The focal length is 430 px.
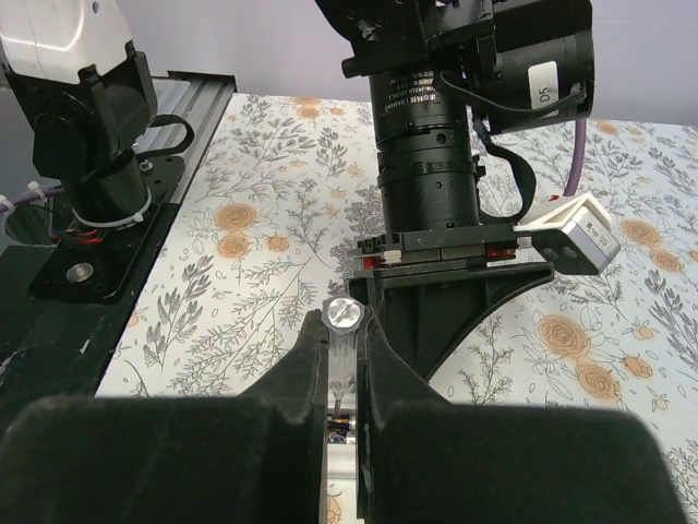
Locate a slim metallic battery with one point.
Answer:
(343, 360)

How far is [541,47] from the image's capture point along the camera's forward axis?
211 mm

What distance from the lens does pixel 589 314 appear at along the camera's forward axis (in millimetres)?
350

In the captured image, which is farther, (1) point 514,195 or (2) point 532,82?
(1) point 514,195

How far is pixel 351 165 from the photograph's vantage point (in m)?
0.479

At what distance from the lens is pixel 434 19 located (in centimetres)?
21.2

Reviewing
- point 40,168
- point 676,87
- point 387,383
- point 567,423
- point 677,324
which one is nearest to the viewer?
point 567,423

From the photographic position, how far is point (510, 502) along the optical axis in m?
0.030

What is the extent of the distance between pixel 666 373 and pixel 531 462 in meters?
0.367

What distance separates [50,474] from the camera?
1.23 inches

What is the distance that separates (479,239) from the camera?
0.228 metres

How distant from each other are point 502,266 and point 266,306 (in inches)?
7.30

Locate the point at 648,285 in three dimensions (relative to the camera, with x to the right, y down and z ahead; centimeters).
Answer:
(26.7, 1.7, 37.8)

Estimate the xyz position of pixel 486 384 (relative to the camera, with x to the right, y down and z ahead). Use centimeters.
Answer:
(9.7, 8.3, 30.1)

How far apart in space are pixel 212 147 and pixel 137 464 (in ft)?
1.632

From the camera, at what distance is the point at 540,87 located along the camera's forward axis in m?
0.216

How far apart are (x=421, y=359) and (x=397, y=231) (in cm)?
7.3

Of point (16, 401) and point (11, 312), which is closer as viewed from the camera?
point (16, 401)
